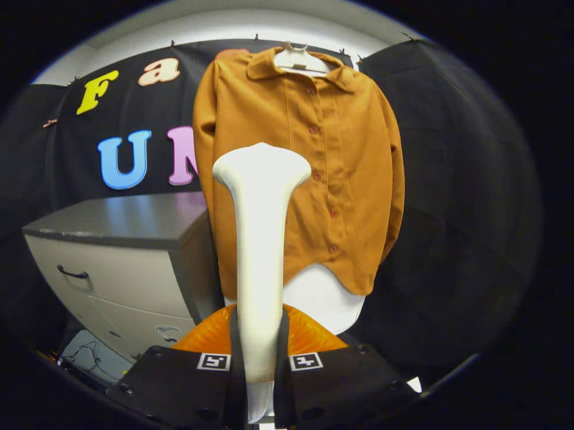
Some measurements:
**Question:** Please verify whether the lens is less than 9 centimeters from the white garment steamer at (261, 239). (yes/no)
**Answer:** No

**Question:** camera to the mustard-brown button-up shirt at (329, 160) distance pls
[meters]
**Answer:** It's about 0.369 meters away.

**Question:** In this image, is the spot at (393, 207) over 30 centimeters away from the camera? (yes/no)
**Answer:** Yes

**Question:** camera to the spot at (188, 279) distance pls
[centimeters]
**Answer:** 22.4 centimeters.

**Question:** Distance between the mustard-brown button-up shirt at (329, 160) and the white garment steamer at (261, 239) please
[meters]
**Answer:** Around 0.304 meters, point to point.

